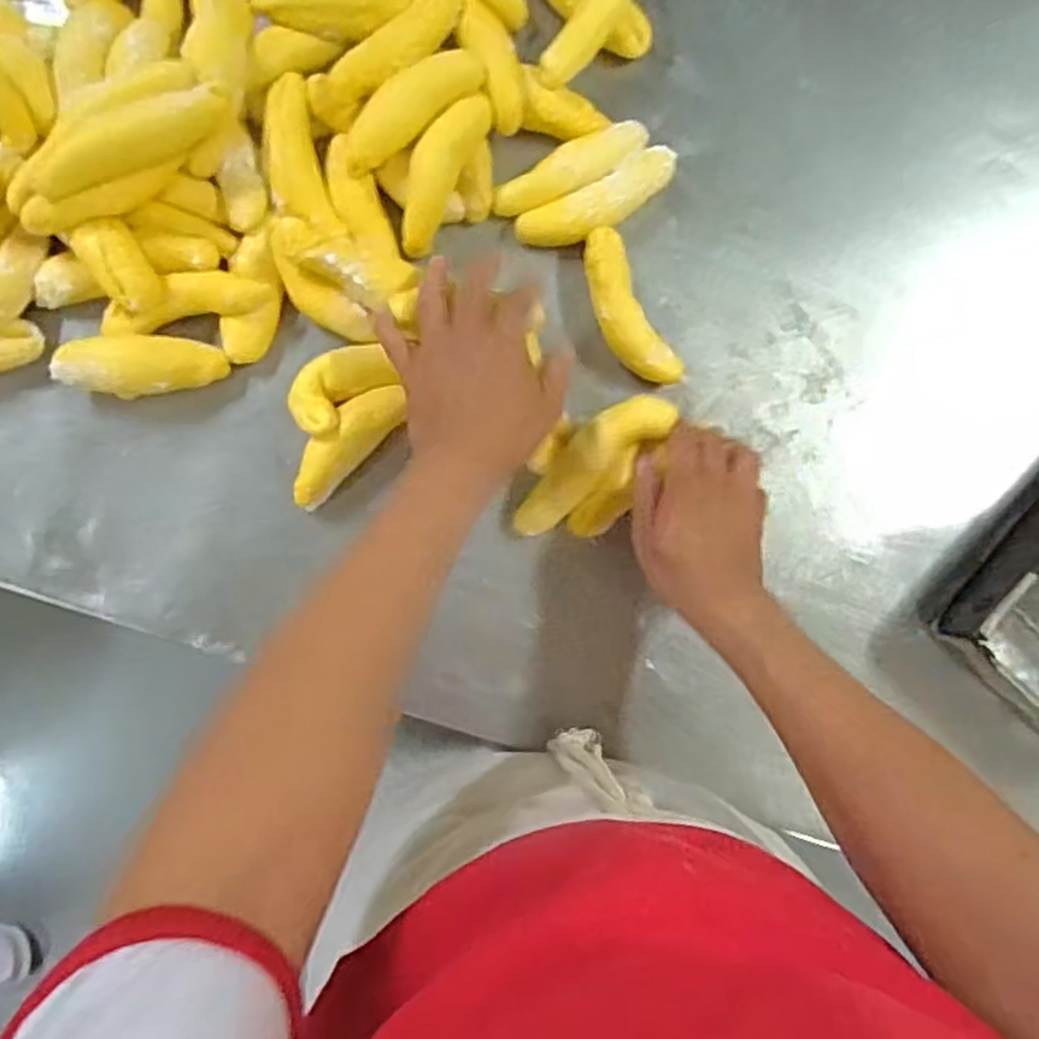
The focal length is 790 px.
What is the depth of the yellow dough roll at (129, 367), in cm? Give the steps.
Opposite edges: (48, 368), (231, 368)
Physical size ≈ 12.6 cm
Size in the image = 231 − 48 = 183 px
Distance from the camera = focal length × physical size ÷ size in the image = 790 × 12.6 ÷ 183 = 54.4 cm
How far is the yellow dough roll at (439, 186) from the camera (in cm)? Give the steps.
Opposite edges: (481, 94), (403, 250)
Physical size ≈ 12.3 cm
Size in the image = √((481 − 403)² + (250 − 94)²) = 174 px
Distance from the camera = focal length × physical size ÷ size in the image = 790 × 12.3 ÷ 174 = 55.8 cm
